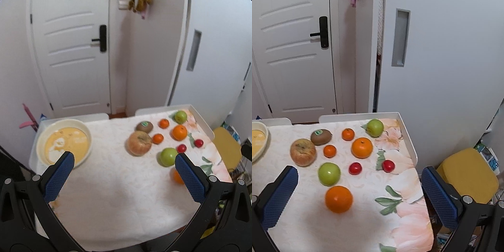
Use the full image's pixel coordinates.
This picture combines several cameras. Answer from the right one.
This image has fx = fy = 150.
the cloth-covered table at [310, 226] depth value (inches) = 10
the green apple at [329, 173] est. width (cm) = 5
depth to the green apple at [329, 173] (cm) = 31
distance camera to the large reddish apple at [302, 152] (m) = 0.34
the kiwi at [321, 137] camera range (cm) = 41
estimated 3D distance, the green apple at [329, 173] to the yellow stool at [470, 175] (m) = 0.82
